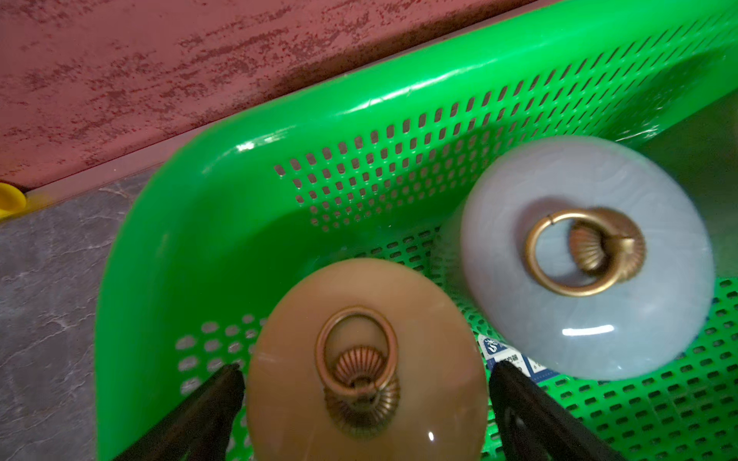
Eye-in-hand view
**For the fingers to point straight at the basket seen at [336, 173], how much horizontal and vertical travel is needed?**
14 mm to the left and 54 mm up

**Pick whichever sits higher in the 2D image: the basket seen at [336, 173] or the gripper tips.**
the basket seen at [336, 173]

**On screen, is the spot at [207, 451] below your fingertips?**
yes

